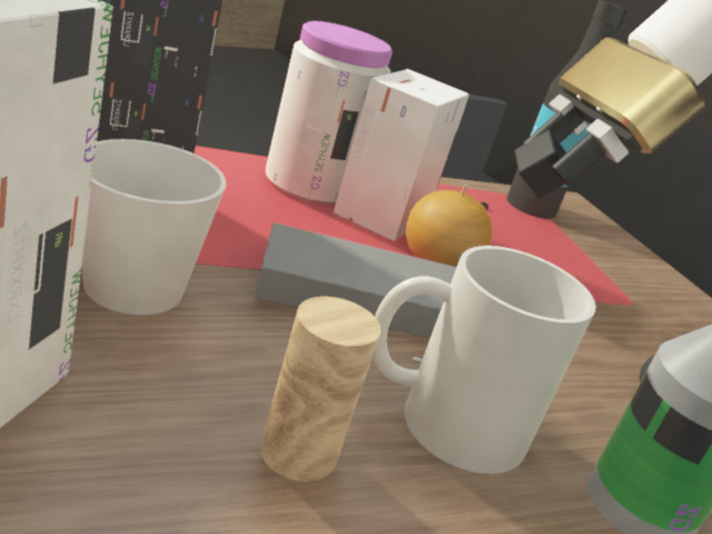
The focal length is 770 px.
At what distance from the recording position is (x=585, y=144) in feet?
2.01

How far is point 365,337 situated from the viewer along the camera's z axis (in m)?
0.38

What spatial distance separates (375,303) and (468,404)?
0.14 meters

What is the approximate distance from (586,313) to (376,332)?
0.13 meters

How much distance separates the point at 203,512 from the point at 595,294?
46.3 centimetres

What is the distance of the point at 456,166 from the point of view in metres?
2.65

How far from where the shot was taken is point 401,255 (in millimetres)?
616

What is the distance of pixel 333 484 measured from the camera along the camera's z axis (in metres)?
0.41

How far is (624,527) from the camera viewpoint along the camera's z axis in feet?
1.43

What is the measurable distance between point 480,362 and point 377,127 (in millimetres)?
306

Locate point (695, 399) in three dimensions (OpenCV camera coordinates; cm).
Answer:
(17.7, 6.9, 39.6)

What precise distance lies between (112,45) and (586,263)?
1.608 ft

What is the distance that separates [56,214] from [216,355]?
0.508ft

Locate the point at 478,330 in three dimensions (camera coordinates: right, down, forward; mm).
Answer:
(67, 35, 417)

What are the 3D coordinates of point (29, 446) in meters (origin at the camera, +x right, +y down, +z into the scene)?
(-0.159, 0.087, 0.382)

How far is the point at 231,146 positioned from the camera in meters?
2.90

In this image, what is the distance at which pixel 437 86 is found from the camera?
0.70 meters

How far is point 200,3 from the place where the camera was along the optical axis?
0.55m
